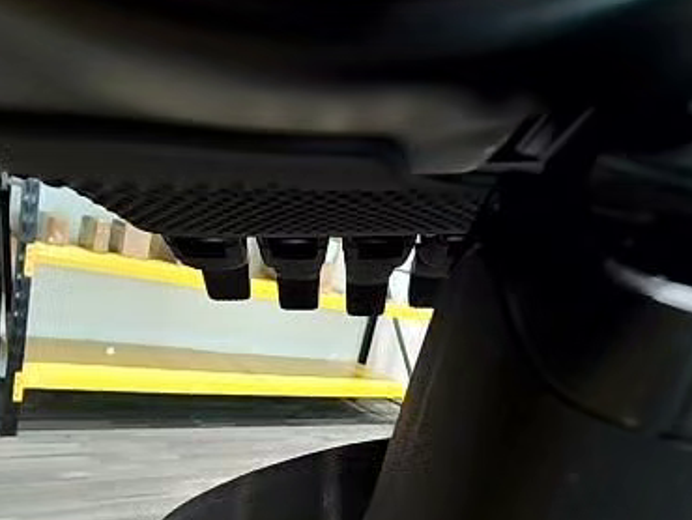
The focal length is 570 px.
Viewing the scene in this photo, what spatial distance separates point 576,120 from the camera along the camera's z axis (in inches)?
2.53

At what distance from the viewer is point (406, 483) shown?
7.9cm

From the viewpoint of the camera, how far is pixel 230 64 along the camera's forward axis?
0.06m

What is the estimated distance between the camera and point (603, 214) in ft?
0.21

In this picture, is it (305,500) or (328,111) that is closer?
(328,111)

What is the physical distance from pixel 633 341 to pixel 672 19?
0.100 ft

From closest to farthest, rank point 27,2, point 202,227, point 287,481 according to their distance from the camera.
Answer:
point 27,2, point 202,227, point 287,481

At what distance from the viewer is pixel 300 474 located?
116 millimetres

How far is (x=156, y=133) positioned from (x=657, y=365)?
6.0 centimetres

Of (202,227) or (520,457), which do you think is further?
(202,227)

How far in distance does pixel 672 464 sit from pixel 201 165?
0.211 ft

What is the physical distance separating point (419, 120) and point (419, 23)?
0.035 feet

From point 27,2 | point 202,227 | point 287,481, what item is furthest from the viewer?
point 287,481

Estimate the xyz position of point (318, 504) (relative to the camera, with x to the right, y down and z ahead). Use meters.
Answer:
(-0.006, 0.048, 0.105)

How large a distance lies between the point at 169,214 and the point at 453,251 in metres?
0.04

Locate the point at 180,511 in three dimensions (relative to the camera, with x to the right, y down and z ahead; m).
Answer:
(-0.040, 0.060, 0.127)

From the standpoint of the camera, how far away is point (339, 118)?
65 mm

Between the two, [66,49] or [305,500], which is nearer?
[66,49]

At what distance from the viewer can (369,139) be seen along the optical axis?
67mm

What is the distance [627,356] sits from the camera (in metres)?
0.06

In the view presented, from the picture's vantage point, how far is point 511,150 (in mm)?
69

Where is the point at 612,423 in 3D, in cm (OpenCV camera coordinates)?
(3.0, 1.8, 6.2)
